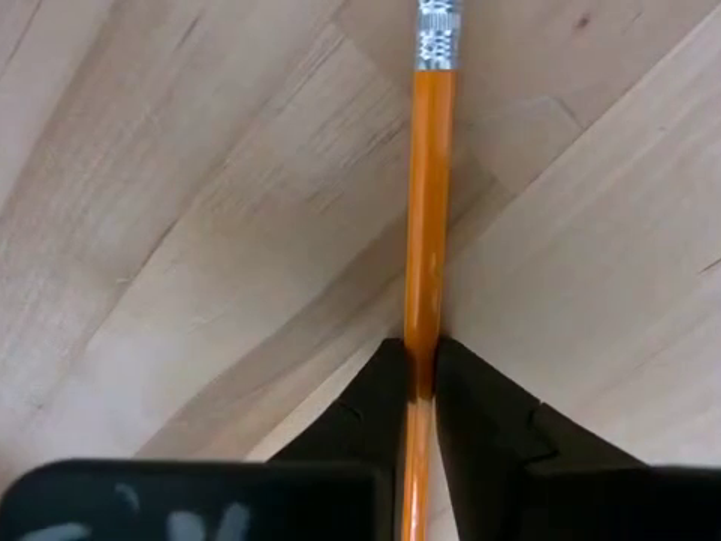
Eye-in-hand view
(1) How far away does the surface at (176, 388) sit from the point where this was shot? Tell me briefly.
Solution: 100 millimeters.
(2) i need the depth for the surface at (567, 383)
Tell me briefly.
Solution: Approximately 97 millimeters.
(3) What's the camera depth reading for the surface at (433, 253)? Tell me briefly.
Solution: Maybe 85 millimeters.
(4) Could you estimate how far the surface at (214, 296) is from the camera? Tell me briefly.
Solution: Close to 92 millimeters.
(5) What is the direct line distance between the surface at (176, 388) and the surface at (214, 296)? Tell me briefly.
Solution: Best guess: 24 millimeters.
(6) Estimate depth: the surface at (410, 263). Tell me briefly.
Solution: The surface at (410, 263) sits about 86 millimeters away.
